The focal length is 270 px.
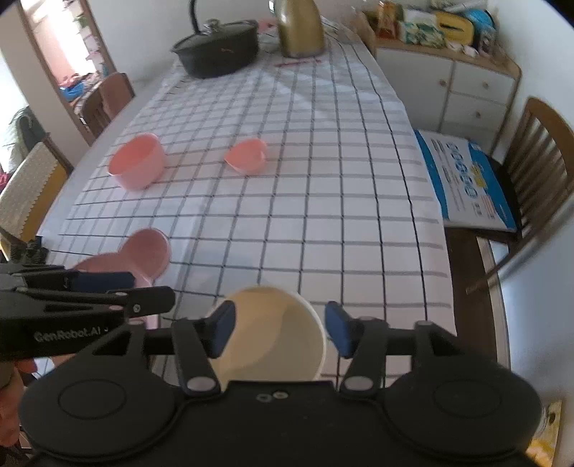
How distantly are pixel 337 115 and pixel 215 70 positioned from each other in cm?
43.4

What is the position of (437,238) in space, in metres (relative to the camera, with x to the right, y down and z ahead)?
(0.198, -0.008, 0.299)

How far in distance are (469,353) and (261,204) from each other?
0.331m

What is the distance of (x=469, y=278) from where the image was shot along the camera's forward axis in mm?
978

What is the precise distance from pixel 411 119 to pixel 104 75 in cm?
337.0

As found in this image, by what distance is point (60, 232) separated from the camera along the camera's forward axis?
418 millimetres

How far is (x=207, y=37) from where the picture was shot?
58.0cm

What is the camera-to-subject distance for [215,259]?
0.331 meters

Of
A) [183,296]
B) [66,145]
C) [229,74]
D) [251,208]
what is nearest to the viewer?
[183,296]

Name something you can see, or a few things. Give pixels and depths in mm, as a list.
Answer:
- pink bowl (138, 165): 382 mm
- cream bowl (273, 334): 263 mm

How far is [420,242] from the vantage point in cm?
30.0

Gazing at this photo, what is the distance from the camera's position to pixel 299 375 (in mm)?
233

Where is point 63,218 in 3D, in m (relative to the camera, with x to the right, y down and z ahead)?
(-0.480, -0.057, 0.442)

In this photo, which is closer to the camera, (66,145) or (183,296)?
(183,296)

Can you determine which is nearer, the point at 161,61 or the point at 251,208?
the point at 251,208

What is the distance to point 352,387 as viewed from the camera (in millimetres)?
55

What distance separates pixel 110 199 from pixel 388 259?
48.9 centimetres

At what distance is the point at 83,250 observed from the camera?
37.9cm
